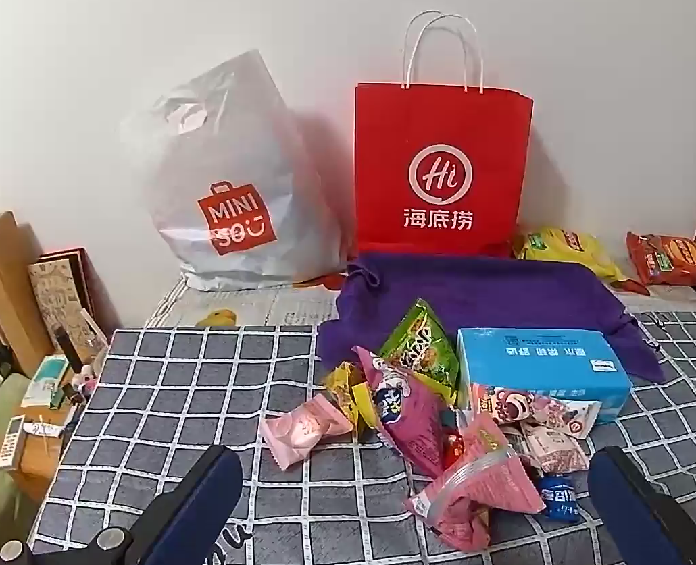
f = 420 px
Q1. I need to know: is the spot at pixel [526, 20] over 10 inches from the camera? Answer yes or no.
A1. yes

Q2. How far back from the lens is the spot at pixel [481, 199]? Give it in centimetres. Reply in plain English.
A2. Seen from the camera, the spot at pixel [481, 199] lies at a depth of 54.2 centimetres.

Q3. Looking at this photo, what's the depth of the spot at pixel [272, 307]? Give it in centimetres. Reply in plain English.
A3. The spot at pixel [272, 307] has a depth from the camera of 54.4 centimetres.

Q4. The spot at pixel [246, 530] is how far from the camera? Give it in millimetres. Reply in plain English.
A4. In camera coordinates, the spot at pixel [246, 530] has a depth of 258 millimetres.

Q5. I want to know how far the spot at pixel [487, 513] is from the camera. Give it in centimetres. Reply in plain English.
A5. From the viewpoint of this photo, the spot at pixel [487, 513] is 23.7 centimetres away.

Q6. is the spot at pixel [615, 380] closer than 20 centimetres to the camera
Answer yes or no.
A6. no

